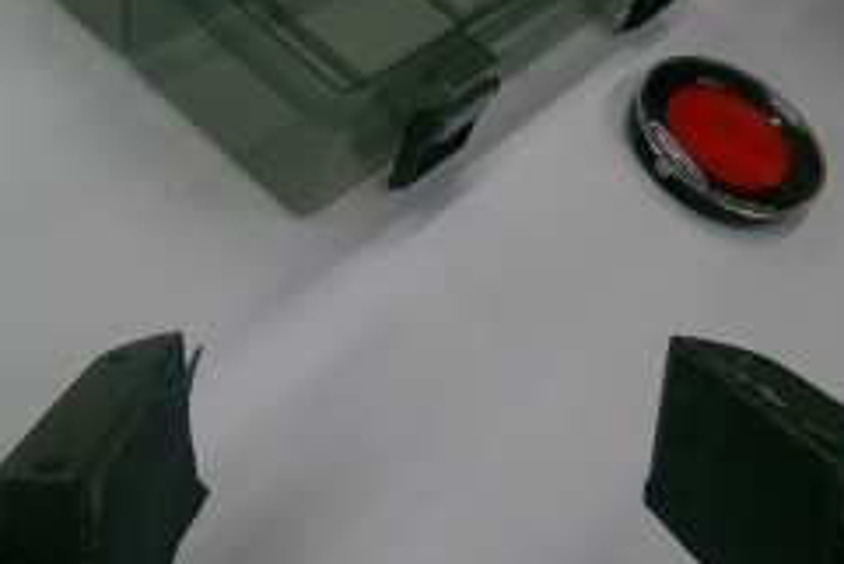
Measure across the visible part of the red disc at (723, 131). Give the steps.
Actual size: about 4.0 cm
Edges: (681, 89), (775, 183)
Size in pixels = sqrt((775 - 681)^2 + (183 - 89)^2) = 133 px
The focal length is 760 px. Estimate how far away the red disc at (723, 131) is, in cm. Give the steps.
Depth = focal length * actual size / size in pixels = 760 * 4.0 / 133 = 22.9 cm
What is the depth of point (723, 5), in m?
0.27
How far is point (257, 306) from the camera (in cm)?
16.9
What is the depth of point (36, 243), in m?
0.16
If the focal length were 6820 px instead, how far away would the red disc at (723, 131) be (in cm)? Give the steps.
Depth = focal length * actual size / size in pixels = 6820 * 4.0 / 133 = 205.1 cm
